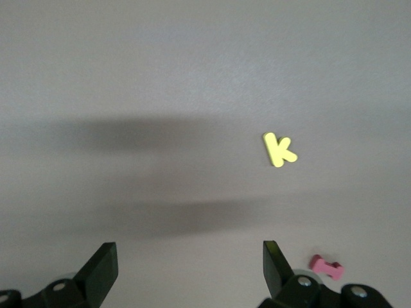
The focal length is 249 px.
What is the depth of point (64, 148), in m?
0.221
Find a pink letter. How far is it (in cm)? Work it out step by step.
Location: (326, 267)
Edge pixels: (311, 261), (342, 274)
Apparent size = sqrt((342 - 311)^2 + (274 - 261)^2) = 34 px
Actual size ≈ 3.6 cm
Depth = focal length * actual size / apparent size = 249 * 3.6 / 34 = 26.4 cm
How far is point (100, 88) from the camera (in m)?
0.215
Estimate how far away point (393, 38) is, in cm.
22.3
